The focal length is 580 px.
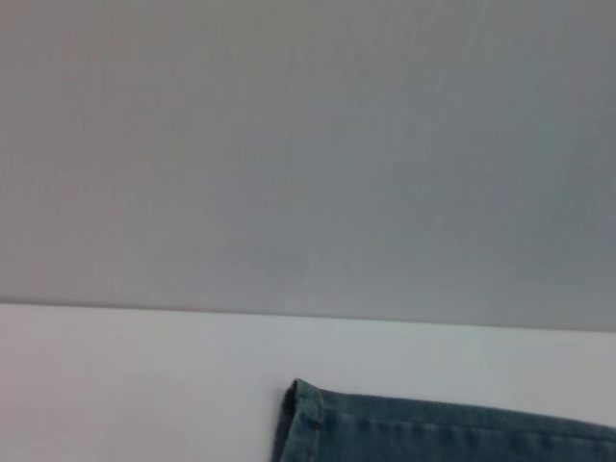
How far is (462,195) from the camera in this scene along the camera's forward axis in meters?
0.393

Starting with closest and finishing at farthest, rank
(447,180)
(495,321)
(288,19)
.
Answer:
(288,19), (447,180), (495,321)

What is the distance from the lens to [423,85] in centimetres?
33.8

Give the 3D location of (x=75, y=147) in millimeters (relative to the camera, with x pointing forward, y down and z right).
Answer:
(352, -51, -135)

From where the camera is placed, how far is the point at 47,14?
301mm

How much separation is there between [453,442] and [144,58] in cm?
29.8

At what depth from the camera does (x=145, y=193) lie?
0.377m

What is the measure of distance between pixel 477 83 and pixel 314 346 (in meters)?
0.219

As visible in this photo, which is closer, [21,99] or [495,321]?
[21,99]

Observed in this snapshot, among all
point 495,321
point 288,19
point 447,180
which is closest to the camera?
point 288,19

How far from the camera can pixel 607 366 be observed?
1.557 feet

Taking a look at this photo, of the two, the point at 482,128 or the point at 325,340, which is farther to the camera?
the point at 325,340

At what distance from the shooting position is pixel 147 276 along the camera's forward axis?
0.423m

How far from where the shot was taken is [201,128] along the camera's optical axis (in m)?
0.348

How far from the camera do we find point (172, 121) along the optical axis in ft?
1.129

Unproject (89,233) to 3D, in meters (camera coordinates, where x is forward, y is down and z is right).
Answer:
(0.394, 0.000, -0.141)

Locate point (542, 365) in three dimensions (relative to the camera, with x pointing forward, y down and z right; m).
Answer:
(0.463, 0.103, 0.188)

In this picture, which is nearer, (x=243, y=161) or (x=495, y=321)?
(x=243, y=161)

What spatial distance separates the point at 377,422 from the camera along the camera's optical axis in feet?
1.250

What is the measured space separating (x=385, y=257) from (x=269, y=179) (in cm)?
11.0

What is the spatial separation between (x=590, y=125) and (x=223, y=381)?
0.935 ft

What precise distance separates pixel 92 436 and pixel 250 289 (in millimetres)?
149

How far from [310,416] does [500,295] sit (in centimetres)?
18.5
